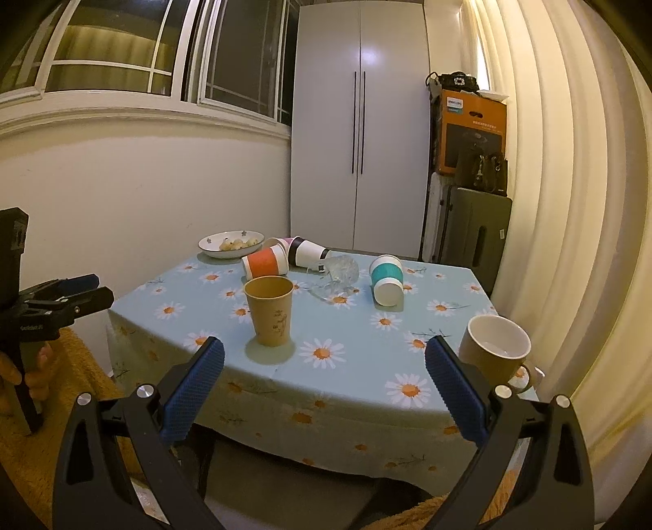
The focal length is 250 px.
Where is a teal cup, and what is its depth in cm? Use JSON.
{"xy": [385, 279], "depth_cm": 44.7}
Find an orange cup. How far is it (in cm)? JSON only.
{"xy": [265, 261], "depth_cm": 52.5}
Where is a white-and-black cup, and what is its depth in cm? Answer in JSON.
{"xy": [307, 251], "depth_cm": 58.1}
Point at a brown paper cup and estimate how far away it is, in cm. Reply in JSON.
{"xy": [270, 310], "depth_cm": 31.6}
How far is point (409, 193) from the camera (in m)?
1.62
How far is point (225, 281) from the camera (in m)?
0.54
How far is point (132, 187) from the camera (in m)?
0.63
